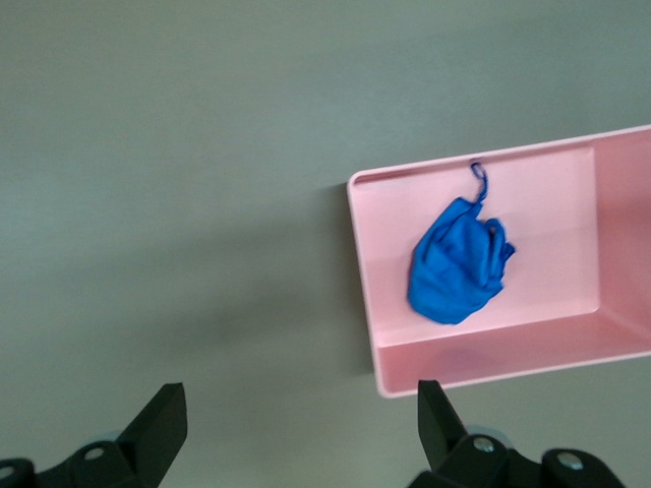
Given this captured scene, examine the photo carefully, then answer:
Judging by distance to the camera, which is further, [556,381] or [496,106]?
[556,381]

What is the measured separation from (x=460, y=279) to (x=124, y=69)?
1.502 feet

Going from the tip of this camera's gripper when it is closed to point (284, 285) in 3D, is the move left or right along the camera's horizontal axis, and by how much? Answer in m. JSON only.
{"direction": "left", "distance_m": 0.044}

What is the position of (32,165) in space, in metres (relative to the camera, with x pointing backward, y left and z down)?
(-0.461, 0.350, -0.095)

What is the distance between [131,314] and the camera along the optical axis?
1.632 feet

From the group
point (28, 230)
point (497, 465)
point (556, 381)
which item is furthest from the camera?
point (556, 381)

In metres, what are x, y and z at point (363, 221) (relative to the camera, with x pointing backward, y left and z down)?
(-0.480, -0.043, -0.030)

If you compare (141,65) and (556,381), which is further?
(556,381)

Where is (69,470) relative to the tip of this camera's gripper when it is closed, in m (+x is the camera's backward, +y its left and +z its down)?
(0.066, 0.054, -0.003)

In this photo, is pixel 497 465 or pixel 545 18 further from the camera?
pixel 545 18

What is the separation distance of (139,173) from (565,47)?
1.692ft

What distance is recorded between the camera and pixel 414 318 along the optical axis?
506 mm

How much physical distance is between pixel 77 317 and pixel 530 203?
0.585 meters

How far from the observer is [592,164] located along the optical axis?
0.473 metres

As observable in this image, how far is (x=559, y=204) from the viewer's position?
18.94 inches

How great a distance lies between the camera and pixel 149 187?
1.537 ft

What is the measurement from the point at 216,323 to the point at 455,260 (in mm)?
307

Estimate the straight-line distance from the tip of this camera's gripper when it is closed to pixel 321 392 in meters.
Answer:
0.384

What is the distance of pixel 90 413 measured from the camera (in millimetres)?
522

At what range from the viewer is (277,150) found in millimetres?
463

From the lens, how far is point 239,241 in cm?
48.3

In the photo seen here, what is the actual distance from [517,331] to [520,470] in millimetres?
441

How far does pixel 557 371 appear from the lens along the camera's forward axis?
0.524 metres

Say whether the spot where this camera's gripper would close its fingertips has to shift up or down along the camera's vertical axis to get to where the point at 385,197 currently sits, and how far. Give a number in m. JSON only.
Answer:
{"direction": "up", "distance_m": 0.118}

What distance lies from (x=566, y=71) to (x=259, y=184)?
0.380 m

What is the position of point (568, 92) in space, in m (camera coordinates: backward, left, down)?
(-0.456, -0.281, -0.180)

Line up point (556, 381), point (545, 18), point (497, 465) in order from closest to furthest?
point (497, 465) < point (545, 18) < point (556, 381)
